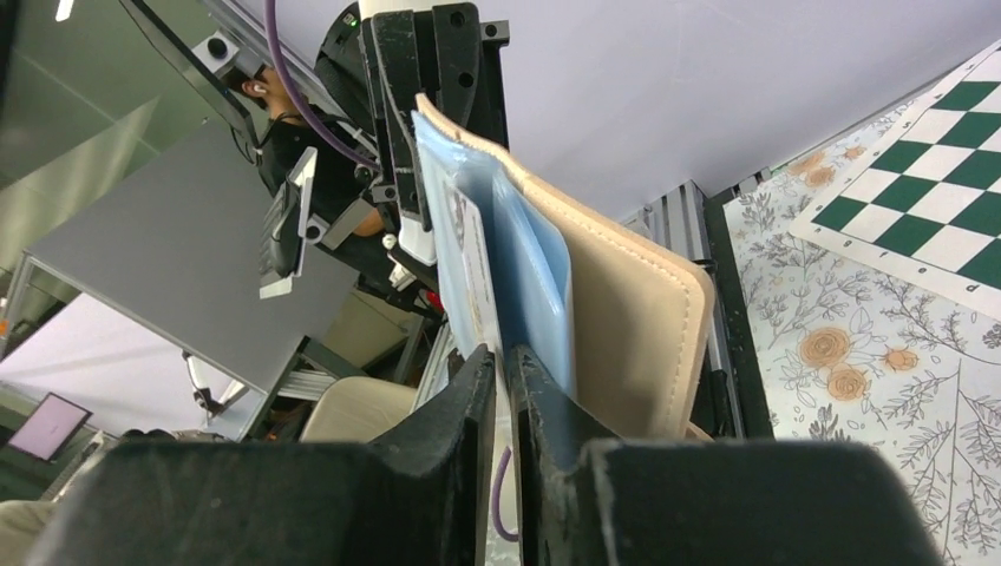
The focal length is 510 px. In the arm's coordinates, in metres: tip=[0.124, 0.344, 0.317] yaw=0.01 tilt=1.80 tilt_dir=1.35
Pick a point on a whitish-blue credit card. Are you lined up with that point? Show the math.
Whitish-blue credit card: at (476, 271)
Spot straight below the gripper: below the image
Offset right in the image ≈ 0.007 m
Offset up in the image ≈ 0.014 m
Image right, in the arm's axes = (cos(yaw), sin(yaw)) = (cos(0.01), sin(0.01)) = (1.000, 0.010)
Image up, in the arm's axes = (-sin(yaw), cos(yaw)) = (-0.010, 1.000)
Move = offset right × image right + offset up × image up = 0.007 × (1.000, 0.010) + 0.014 × (-0.010, 1.000) = (0.007, 0.014) m
Target = tip + move = (0.124, 0.344) + (0.007, 0.014) = (0.131, 0.358) m
Distance to move = √(0.007² + 0.014²) = 0.016 m
Lined up (within 0.02 m)? 0.016 < 0.02, so yes
